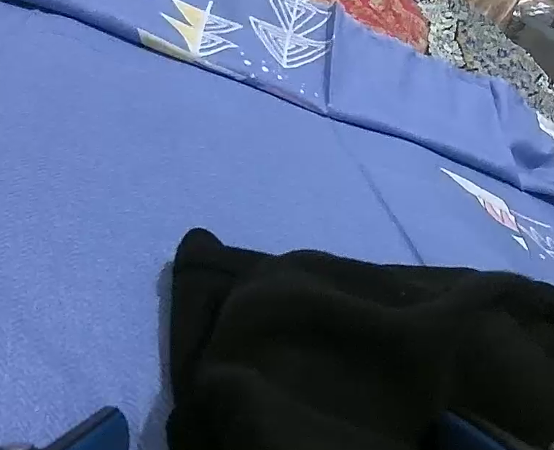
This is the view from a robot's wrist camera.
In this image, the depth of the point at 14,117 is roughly 0.238 metres.
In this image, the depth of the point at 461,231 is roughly 0.375 metres.
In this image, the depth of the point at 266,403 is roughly 0.127 metres.
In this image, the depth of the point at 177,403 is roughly 0.150 metres.
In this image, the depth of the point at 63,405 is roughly 0.134 metres.
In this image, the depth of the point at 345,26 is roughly 0.522 metres.
